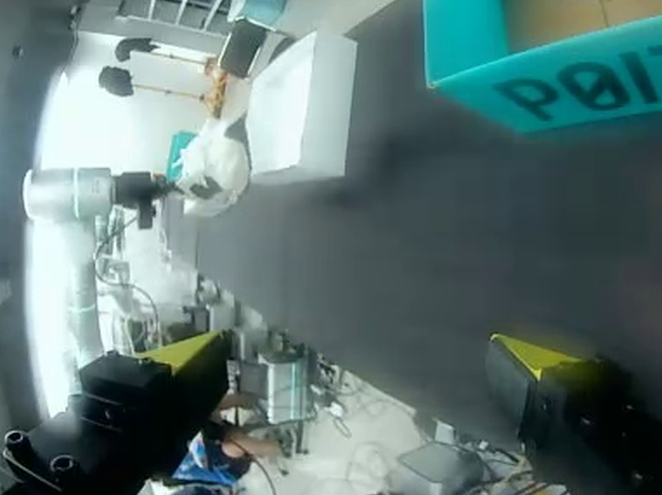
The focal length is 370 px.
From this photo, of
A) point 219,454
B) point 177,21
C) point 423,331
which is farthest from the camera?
point 177,21

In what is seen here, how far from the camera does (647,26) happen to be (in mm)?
126

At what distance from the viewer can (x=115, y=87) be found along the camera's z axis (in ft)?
11.83

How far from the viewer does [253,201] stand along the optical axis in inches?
44.75

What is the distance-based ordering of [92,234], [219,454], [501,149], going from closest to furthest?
[501,149] → [92,234] → [219,454]

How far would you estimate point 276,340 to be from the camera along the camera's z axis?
8.539 feet

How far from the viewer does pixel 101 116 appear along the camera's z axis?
12.343 feet

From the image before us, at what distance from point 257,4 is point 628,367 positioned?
12.964 feet

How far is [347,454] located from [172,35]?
5.04 m

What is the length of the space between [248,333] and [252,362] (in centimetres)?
50.0

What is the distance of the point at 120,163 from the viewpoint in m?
3.94

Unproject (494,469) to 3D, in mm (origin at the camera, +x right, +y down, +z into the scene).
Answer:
(540, 797, 1012)

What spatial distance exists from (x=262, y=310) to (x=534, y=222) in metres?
0.82

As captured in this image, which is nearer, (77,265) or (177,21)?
(77,265)

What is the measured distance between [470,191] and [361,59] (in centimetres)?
39.5

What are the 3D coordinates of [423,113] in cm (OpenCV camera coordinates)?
(13.8, -20.1, 51.1)

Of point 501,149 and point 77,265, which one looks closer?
point 501,149

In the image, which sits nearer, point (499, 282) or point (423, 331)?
point (499, 282)

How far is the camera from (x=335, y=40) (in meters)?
0.64

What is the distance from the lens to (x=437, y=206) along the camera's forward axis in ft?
1.60

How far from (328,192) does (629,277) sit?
1.895 ft

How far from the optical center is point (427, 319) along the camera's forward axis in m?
0.50

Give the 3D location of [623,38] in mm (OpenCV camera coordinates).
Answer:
(185, -128, 148)
